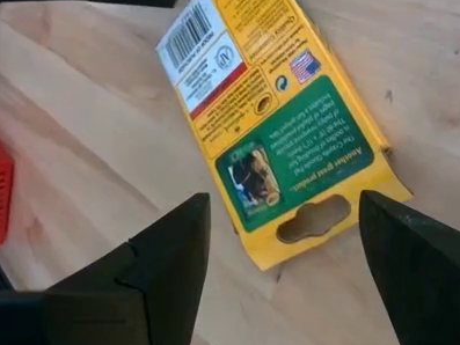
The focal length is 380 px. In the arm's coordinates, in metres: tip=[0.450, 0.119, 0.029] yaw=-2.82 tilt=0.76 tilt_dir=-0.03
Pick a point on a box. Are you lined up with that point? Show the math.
Box: pixel (293, 142)
Where the gripper would land if it went straight down: (331, 198)
Offset right in the image ≈ -0.015 m
Offset up in the image ≈ 0.017 m
Image right, in the arm's axes = (cos(yaw), sin(yaw)) = (cos(-2.82), sin(-2.82)) = (-0.949, -0.316)
Image up, in the arm's axes = (-sin(yaw), cos(yaw)) = (0.316, -0.949)
Move = offset right · image right + offset up · image up = -0.015 · (-0.949, -0.316) + 0.017 · (0.316, -0.949) = (0.020, -0.011) m
Goal = tip + move = (0.450, 0.119) + (0.020, -0.011) = (0.470, 0.108) m
Length of the move = √(0.020² + (-0.011)²) = 0.023 m
Lined up (within 0.02 m)? 0.023 ≥ 0.02, so no
